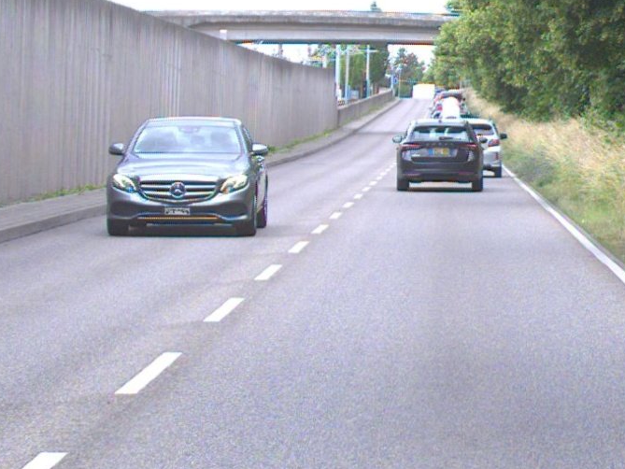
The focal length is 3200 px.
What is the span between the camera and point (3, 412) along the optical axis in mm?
16336

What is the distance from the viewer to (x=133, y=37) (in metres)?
56.9

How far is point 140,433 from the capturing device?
15228mm

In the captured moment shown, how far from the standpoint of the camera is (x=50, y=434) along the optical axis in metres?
15.2

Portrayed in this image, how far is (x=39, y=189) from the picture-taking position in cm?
4527

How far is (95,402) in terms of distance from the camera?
16.9 m

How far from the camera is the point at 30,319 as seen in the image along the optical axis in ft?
76.9

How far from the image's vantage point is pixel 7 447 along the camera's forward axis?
14591mm

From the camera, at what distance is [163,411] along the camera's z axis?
1634cm
